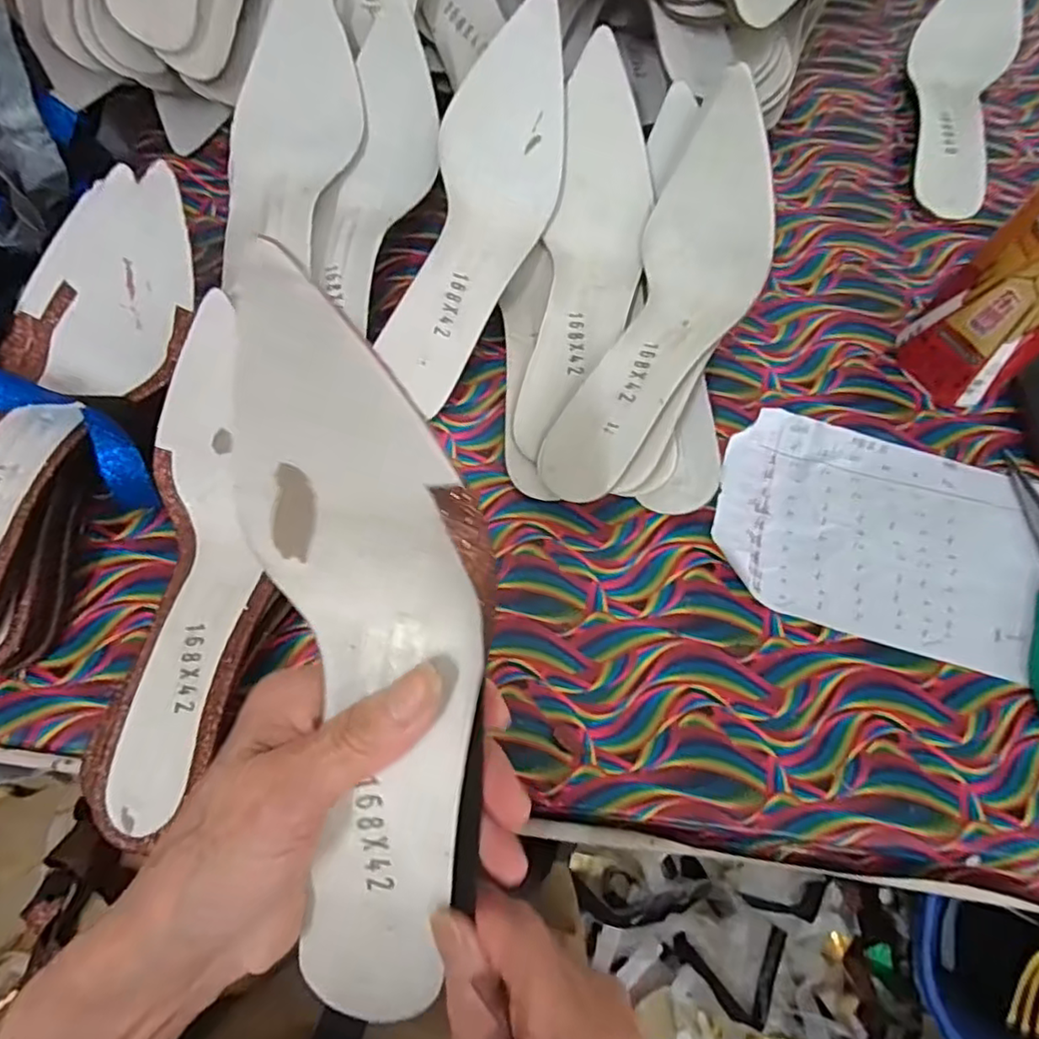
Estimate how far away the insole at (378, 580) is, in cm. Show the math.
Endpoints: (275, 240), (384, 1024)
True span: about 26.0 cm
Apparent span = sqrt((384 - 275)^2 + (1024 - 240)^2) = 792 px
Focal length: about 640 px
Depth = focal length * true span / apparent span = 640 * 26.0 / 792 = 21.0 cm
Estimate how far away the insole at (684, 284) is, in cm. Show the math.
Endpoints: (751, 74), (555, 496)
True span: about 26.9 cm
Apparent span = sqrt((751 - 555)^2 + (496 - 74)^2) = 465 px
Depth = focal length * true span / apparent span = 640 * 26.9 / 465 = 37.0 cm
